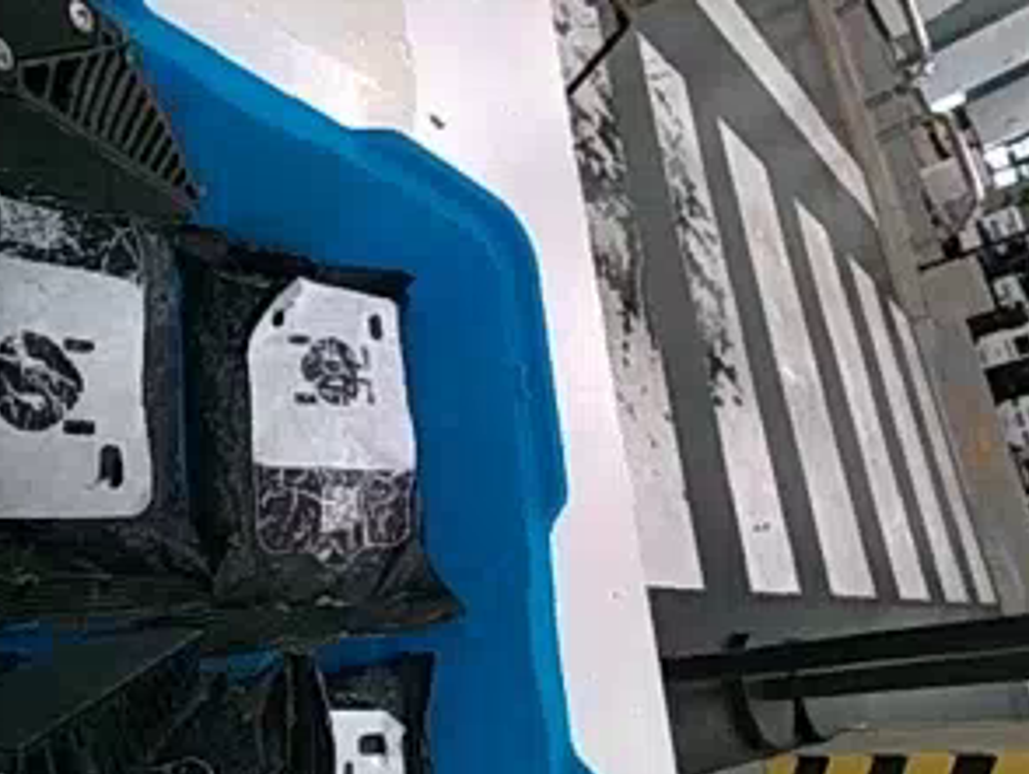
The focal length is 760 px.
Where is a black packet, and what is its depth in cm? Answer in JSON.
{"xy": [302, 513], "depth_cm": 23.0}
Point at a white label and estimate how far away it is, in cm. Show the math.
Position in the image: (15, 411)
Endpoints: (17, 260), (17, 516)
Apparent size = 516 - 260 = 256 px
Real size ≈ 6.4 cm
Depth = focal length * real size / apparent size = 760 * 6.4 / 256 = 19.0 cm
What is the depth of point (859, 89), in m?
6.566
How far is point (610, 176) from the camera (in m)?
2.504
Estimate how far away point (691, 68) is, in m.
3.590
